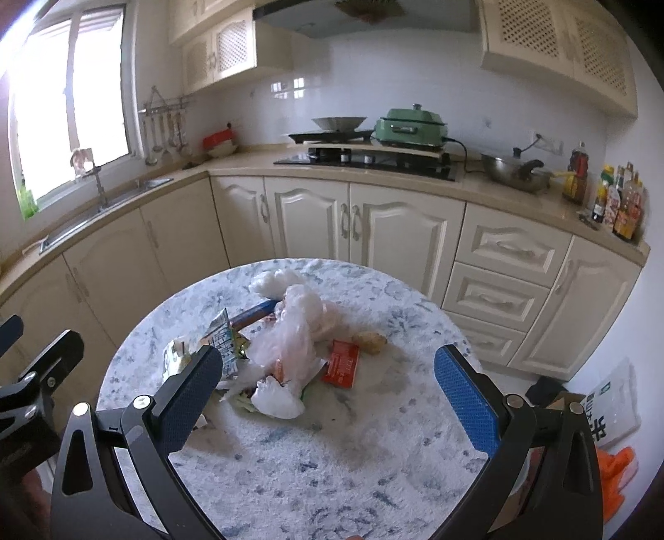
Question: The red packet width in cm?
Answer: 3.5cm wide.

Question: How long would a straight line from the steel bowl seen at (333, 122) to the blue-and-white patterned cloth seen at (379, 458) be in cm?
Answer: About 111.2cm apart.

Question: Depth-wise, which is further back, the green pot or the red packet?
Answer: That would be the green pot.

